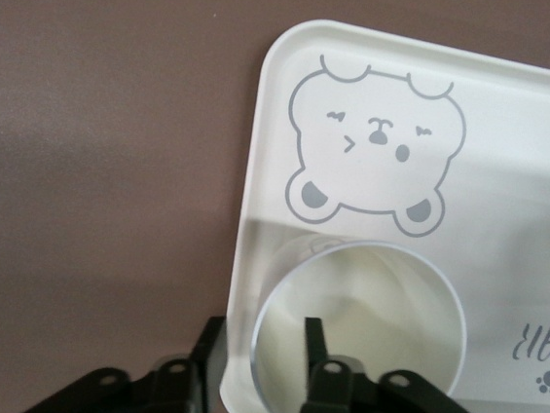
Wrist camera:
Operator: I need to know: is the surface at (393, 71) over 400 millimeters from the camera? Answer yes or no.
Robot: No
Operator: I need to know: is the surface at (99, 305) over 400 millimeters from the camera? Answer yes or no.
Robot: No
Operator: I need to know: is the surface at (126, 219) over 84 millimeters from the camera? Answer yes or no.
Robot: Yes
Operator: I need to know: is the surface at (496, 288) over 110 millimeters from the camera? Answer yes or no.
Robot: Yes
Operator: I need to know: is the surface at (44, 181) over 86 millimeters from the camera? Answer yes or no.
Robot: Yes
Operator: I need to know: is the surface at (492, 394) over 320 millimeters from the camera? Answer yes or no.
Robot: No
